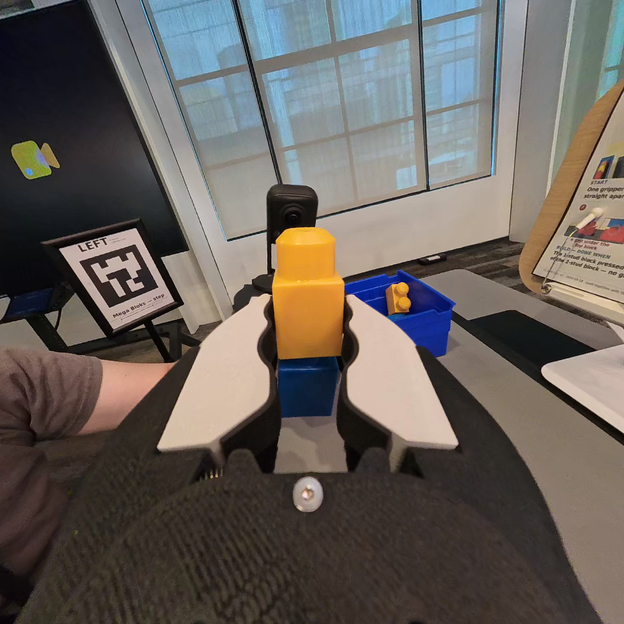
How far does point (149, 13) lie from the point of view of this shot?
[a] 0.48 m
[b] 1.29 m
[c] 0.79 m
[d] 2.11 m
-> d
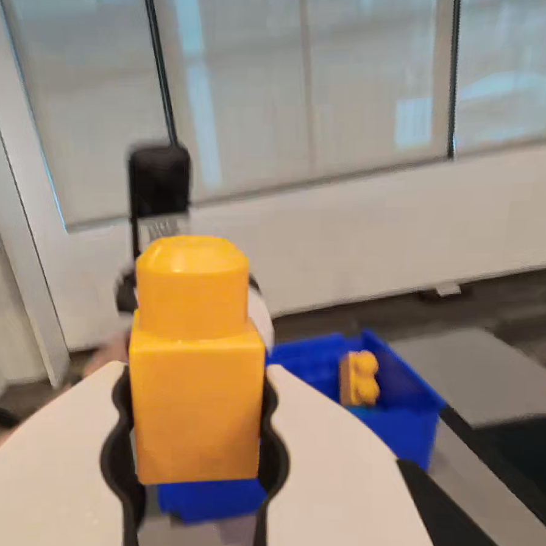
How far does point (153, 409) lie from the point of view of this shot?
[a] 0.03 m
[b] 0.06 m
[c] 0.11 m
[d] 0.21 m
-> c
